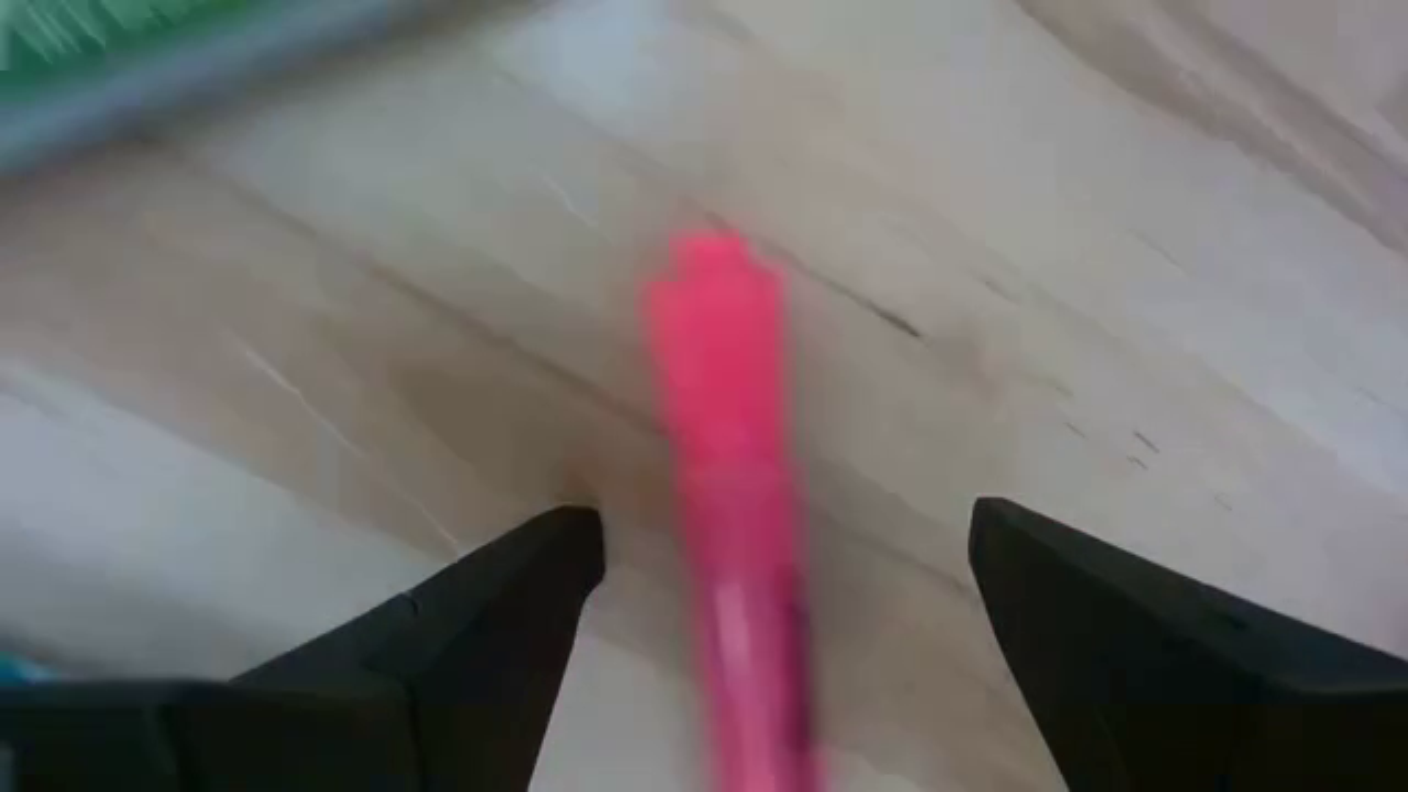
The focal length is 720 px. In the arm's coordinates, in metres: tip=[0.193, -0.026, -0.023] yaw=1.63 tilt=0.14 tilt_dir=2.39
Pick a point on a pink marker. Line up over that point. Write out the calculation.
Pink marker: at (727, 507)
Going straight down, the gripper lands at: (774, 521)
Error right in the image ≈ -0.009 m
Error up in the image ≈ 0.008 m
Image right, in the arm's axes = (cos(yaw), sin(yaw)) = (cos(1.63), sin(1.63)) = (-0.059, 0.998)
Image up, in the arm's axes = (-sin(yaw), cos(yaw)) = (-0.998, -0.059)
Move = error right * image right + error up * image up = -0.009 * (-0.059, 0.998) + 0.008 * (-0.998, -0.059) = (-0.007, -0.009) m
Target = tip + move = (0.193, -0.026) + (-0.007, -0.009) = (0.186, -0.035) m
Distance to move = sqrt((-0.007)^2 + (-0.009)^2) = 0.011 m
Lined up to begin with (within 0.02 m)? 0.011 < 0.02, so yes
